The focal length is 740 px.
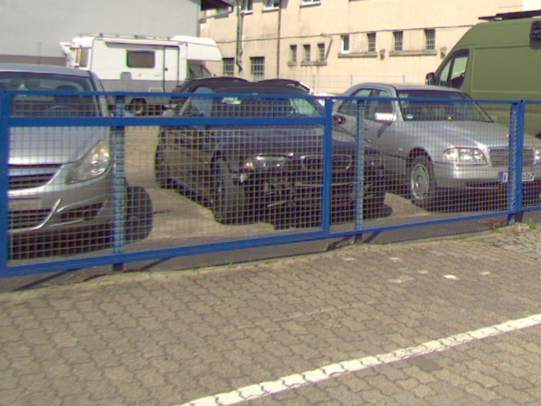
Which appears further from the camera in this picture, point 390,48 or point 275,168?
point 390,48

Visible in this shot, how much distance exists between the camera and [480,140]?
8.08 m

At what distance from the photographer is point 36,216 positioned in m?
6.25

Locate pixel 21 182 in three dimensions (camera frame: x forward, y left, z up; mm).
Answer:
(5789, 1709, 168)

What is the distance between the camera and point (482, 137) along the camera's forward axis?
25.5ft

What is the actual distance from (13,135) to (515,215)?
4.93 m

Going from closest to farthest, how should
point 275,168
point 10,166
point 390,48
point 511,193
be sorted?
point 10,166, point 275,168, point 511,193, point 390,48

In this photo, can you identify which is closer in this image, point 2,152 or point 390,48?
point 2,152

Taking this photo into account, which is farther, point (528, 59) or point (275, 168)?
point (528, 59)

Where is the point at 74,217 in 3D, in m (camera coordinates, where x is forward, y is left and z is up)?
(6.15, 1.43, -0.08)

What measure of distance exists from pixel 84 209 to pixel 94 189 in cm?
70

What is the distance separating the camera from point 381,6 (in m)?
32.3

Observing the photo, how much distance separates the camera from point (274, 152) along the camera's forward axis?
5956 mm

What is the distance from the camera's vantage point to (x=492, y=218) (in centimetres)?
771

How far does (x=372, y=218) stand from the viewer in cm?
773

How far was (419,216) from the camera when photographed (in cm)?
778

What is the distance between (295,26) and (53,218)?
35.0 metres

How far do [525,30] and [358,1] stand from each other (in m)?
24.2

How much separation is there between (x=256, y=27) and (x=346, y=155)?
37.5m

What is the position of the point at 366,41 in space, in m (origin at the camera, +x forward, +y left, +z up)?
(33.47, -4.34, 7.07)

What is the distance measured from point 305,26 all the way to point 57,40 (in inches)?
462

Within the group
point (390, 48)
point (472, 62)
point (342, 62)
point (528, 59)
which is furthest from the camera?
point (342, 62)

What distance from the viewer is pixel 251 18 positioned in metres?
43.4
